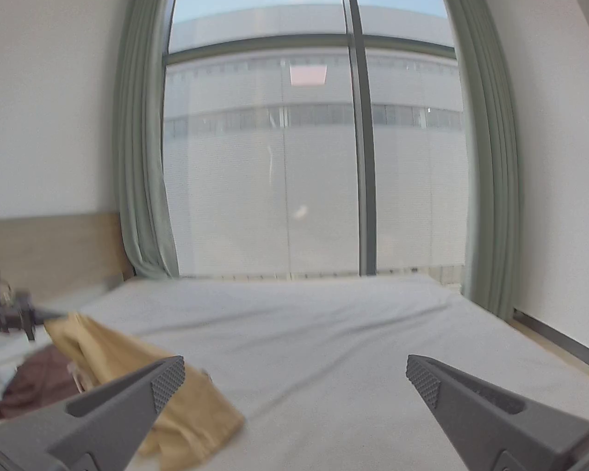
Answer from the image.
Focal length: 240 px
By my estimate, point (412, 287) is 118 cm from the camera.
The real-world distance between point (187, 45) and point (412, 287) is approximately 232 cm.
Point (370, 290) is at a depth of 121 cm.
Of point (420, 138) and point (362, 345), the camera is farther from point (420, 138).
From the viewpoint of this photo, point (407, 233) is 148 cm away.
Point (327, 162) lies at roughly 156 cm from the camera.
Point (187, 45) lies at roughly 148 cm from the camera.
